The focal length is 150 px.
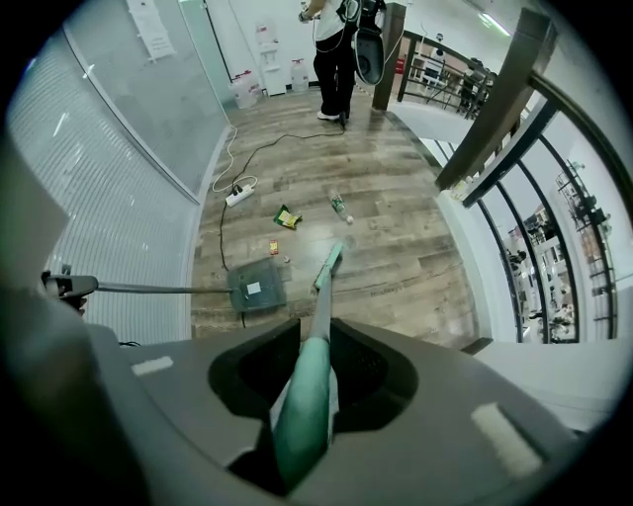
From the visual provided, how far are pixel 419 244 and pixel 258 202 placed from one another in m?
1.108

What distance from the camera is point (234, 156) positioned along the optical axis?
1239mm

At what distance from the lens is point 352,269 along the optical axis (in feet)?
2.623

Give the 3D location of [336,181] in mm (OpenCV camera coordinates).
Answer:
(141, -477, 1024)

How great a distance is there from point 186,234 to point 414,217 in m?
1.588

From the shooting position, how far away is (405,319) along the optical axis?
2.247ft

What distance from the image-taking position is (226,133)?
1.412m

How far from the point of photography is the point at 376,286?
76.0 centimetres

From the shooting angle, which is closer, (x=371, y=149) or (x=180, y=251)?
(x=180, y=251)

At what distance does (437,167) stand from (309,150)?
1187 mm

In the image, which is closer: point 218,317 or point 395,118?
point 218,317

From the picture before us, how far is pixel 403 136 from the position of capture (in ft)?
4.035

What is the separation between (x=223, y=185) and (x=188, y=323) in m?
1.087

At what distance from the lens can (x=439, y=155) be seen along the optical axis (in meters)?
2.193

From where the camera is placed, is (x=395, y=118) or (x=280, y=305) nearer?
(x=280, y=305)

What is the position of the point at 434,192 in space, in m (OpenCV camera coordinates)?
(0.921, -0.435, 0.960)

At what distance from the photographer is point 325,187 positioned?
100.9cm
